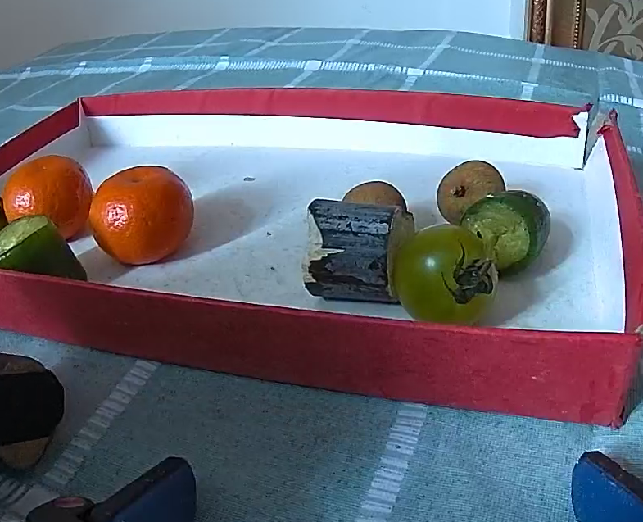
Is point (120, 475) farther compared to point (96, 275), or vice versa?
point (96, 275)

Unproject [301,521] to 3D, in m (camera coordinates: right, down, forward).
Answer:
(-0.006, 0.065, 0.144)

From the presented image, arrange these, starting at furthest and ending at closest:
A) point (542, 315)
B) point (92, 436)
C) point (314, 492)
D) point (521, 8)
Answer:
point (521, 8), point (542, 315), point (92, 436), point (314, 492)

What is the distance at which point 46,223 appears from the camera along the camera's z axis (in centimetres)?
22.0

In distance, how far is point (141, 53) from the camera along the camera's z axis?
636 millimetres

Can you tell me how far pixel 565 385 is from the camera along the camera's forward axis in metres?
0.153

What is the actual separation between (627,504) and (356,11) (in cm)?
87.3

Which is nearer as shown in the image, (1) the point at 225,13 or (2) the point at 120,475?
(2) the point at 120,475

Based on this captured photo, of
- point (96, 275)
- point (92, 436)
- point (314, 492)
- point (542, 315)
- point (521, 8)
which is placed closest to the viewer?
point (314, 492)

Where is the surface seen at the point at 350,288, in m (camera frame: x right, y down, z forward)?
(0.010, 0.009, 0.206)

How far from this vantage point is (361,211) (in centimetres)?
20.5

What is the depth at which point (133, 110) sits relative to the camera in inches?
14.36

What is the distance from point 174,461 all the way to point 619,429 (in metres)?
0.123

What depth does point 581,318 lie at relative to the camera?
7.82 inches

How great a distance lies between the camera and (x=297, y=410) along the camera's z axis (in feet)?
0.578

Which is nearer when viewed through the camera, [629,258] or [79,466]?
[79,466]

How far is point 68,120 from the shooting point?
1.182ft

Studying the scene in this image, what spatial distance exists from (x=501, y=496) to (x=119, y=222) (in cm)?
17.3

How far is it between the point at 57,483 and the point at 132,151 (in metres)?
0.247

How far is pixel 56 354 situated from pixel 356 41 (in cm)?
46.7

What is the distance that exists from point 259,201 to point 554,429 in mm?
177

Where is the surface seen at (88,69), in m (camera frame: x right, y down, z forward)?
(-0.246, -0.203, 0.591)

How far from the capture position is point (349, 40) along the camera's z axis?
0.588 m
